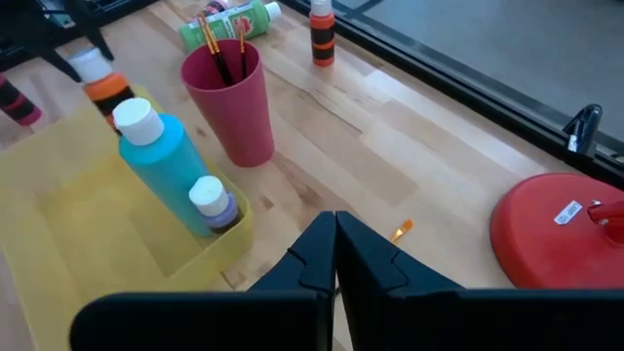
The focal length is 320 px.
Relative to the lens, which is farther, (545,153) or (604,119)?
(604,119)

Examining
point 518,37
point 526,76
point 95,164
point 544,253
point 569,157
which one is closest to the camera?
point 544,253

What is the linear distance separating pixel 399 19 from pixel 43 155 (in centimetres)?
206.9

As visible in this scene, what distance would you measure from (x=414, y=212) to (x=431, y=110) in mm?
152

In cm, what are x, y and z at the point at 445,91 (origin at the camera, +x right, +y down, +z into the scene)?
(18.0, -10.9, 42.2)

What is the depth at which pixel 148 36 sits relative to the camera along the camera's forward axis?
55.4cm

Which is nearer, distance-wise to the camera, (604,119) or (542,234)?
(542,234)

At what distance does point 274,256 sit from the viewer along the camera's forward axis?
31.9cm

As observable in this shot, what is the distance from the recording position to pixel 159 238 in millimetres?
339

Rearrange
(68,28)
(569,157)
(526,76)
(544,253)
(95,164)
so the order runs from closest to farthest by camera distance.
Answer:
1. (544,253)
2. (569,157)
3. (95,164)
4. (68,28)
5. (526,76)

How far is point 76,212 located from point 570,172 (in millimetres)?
559

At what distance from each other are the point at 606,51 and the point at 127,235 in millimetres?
2368

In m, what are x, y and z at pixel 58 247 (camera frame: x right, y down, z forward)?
(-0.274, 0.081, 0.342)

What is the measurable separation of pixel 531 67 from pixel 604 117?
0.415m

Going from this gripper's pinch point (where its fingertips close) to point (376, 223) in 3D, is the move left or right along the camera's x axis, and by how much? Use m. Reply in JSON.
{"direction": "right", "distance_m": 0.059}

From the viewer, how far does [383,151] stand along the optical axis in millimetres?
380

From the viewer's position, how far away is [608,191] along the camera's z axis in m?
0.301

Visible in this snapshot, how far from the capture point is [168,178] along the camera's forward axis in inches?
9.39

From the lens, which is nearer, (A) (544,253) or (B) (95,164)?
(A) (544,253)

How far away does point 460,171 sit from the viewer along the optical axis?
35.7 centimetres

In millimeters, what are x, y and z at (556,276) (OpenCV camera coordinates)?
(207, 87, 264)

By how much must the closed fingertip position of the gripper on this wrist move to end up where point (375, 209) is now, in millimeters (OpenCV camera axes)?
(60, 20, 230)

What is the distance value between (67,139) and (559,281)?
0.519 m

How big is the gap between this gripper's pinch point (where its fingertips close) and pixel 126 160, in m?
0.187

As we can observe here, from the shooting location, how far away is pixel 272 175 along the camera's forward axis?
1.225 feet

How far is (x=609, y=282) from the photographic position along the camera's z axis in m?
0.257

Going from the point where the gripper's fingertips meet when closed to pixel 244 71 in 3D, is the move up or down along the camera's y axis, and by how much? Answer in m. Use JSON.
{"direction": "up", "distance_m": 0.121}
